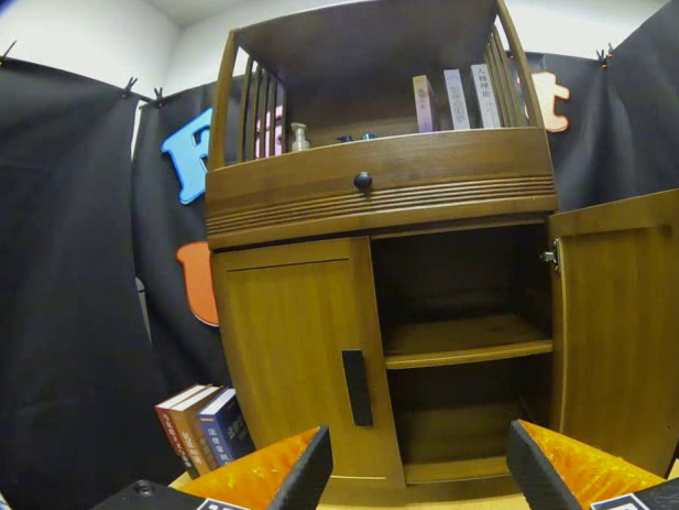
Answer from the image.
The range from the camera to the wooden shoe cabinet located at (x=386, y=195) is 486 millimetres.
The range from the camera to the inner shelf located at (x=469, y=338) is 537 millimetres.
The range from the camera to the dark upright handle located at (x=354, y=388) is 462 millimetres.
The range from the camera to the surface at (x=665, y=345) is 198 millimetres.
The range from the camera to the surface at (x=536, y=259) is 510 millimetres.
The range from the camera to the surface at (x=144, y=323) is 1030 millimetres.
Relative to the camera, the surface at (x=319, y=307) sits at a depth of 507 millimetres.
